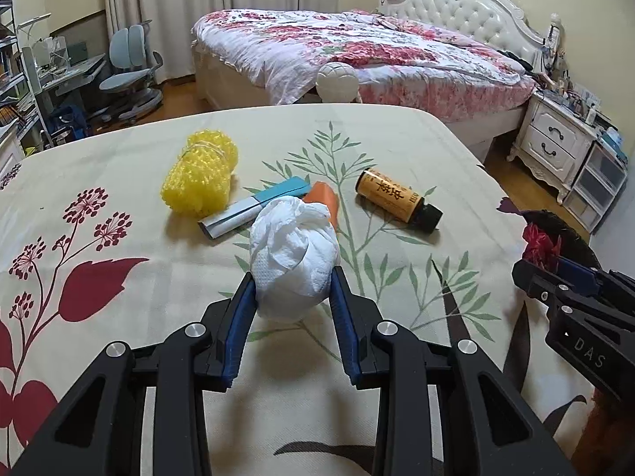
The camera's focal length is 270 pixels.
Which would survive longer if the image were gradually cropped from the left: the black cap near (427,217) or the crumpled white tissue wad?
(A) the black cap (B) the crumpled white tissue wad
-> A
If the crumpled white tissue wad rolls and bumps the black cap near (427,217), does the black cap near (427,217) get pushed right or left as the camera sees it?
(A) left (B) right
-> B
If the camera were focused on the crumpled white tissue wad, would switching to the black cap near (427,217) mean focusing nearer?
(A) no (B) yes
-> A
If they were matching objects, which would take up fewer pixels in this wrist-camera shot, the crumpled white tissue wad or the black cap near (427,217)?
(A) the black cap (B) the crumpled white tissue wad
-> A
